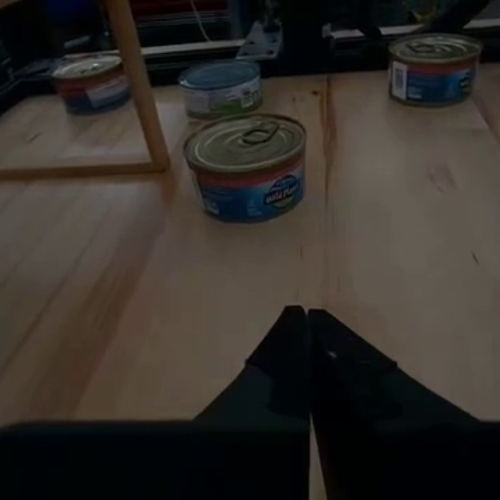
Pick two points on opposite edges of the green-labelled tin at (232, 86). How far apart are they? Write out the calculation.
Physical span: about 7.6 cm
Endpoints: (185, 96), (260, 81)
Span in the image = sqrt((260 - 185)^2 + (96 - 81)^2) = 76 px
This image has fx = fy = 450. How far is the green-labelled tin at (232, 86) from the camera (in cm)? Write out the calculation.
Depth = focal length * physical span / span in the image = 450 * 7.6 / 76 = 45.0 cm
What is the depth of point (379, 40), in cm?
52.2
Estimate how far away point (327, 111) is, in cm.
43.9
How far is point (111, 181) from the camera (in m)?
0.37
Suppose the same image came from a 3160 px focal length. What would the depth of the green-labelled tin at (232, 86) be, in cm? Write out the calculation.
Depth = focal length * physical span / span in the image = 3160 * 7.6 / 76 = 316.0 cm
